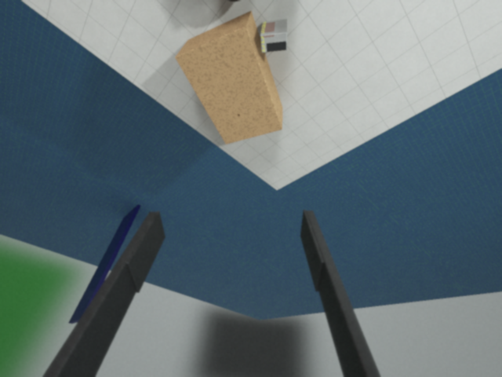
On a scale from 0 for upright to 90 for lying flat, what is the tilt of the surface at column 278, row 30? 1 degree
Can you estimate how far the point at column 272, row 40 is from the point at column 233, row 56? 5.6 centimeters
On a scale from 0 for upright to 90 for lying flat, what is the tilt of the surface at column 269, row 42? 90 degrees
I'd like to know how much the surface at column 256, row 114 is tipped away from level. 0 degrees
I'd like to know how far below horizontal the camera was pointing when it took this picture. 40 degrees
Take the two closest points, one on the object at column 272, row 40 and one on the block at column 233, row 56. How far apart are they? 0.6 centimeters
